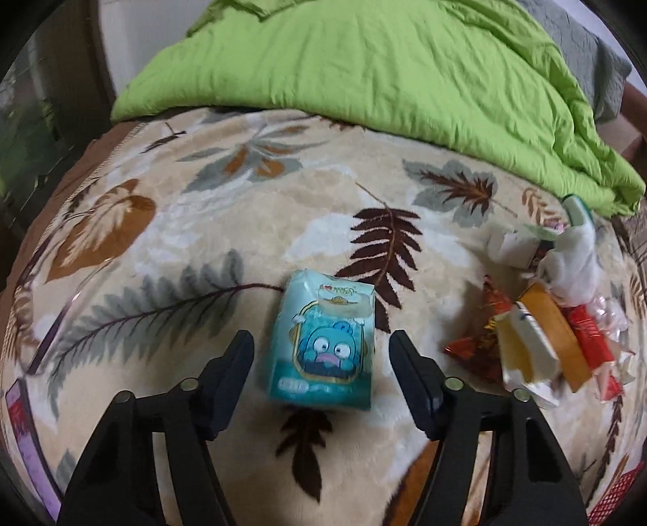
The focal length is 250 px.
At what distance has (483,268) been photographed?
19.2 cm

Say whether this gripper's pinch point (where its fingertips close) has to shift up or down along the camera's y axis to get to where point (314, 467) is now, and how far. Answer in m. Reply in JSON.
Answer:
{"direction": "down", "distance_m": 0.071}

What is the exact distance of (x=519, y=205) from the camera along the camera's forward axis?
25.5cm

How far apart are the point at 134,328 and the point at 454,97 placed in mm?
501

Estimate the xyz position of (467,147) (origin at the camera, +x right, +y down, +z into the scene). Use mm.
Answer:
(218, -184, 296)

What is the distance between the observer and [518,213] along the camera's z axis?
24.4 cm

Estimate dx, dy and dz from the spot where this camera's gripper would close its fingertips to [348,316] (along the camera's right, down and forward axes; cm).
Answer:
(1.4, -1.0, 0.3)

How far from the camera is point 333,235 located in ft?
0.629

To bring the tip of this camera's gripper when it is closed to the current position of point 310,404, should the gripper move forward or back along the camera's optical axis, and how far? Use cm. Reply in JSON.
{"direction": "back", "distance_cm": 2.3}

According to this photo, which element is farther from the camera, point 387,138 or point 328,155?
point 387,138

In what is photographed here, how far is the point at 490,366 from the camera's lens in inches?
5.30

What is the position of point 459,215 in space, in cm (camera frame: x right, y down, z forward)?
(14.3, -5.7, 22.8)

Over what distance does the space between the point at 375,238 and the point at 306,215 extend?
59 mm

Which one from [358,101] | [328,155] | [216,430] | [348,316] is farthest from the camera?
[358,101]

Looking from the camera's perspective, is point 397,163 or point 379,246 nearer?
point 379,246

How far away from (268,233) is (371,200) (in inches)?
4.04

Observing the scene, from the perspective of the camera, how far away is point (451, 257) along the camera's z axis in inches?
7.71

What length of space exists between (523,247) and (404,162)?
17.3cm

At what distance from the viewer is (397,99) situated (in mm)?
278

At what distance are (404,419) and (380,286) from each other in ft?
0.303

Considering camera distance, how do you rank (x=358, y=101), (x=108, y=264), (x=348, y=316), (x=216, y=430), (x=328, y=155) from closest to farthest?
(x=216, y=430), (x=348, y=316), (x=108, y=264), (x=328, y=155), (x=358, y=101)

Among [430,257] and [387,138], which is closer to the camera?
[430,257]

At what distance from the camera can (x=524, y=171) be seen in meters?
0.289

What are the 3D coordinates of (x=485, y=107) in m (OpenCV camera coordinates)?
(0.285, -0.284, 0.296)

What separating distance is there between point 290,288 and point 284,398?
2.33 inches

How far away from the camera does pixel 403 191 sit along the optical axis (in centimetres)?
23.8

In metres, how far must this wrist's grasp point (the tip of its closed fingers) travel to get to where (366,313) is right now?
0.029
